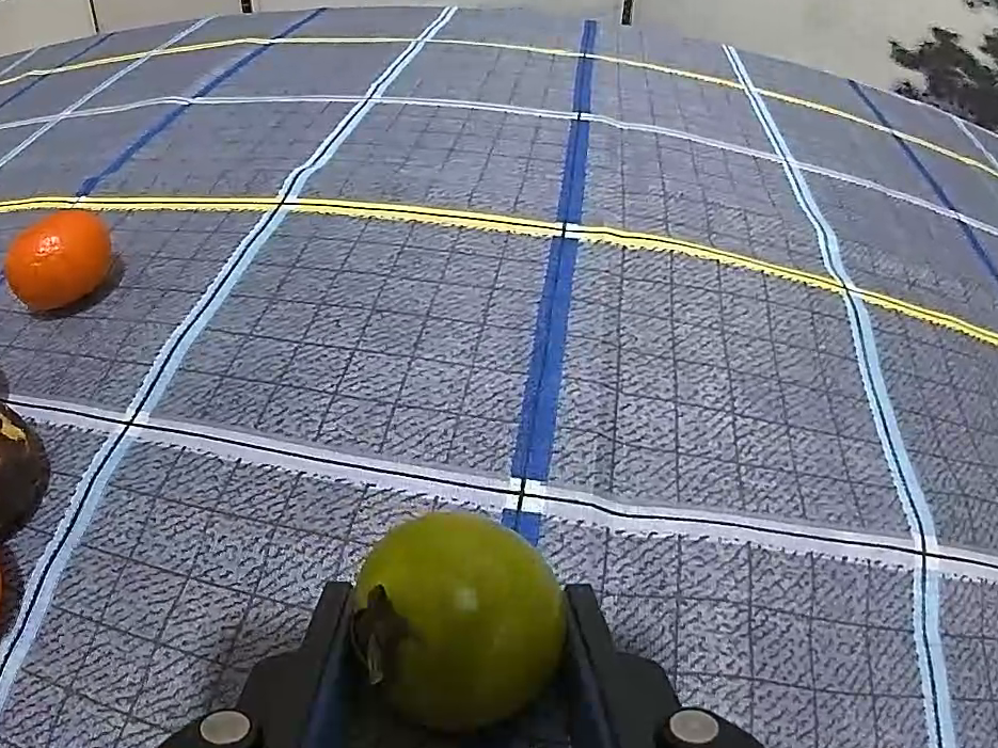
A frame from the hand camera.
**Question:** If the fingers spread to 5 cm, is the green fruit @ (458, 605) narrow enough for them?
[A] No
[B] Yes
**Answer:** B

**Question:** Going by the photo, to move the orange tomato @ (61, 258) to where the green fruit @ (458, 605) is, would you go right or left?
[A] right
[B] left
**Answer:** A

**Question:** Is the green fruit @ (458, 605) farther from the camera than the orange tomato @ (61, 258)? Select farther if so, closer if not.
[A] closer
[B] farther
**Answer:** A

